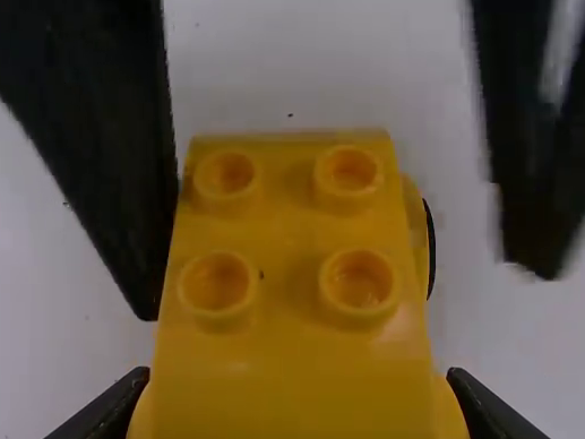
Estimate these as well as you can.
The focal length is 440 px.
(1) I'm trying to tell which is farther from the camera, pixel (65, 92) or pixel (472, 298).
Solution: Seen from the camera, of pixel (65, 92) and pixel (472, 298) the further one is pixel (472, 298).
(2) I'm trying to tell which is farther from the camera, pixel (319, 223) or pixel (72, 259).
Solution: Seen from the camera, of pixel (319, 223) and pixel (72, 259) the further one is pixel (72, 259).
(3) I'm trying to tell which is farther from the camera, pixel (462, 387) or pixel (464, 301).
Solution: Seen from the camera, of pixel (462, 387) and pixel (464, 301) the further one is pixel (464, 301).
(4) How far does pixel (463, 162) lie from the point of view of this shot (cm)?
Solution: Pixel (463, 162) is at a depth of 14.0 centimetres.
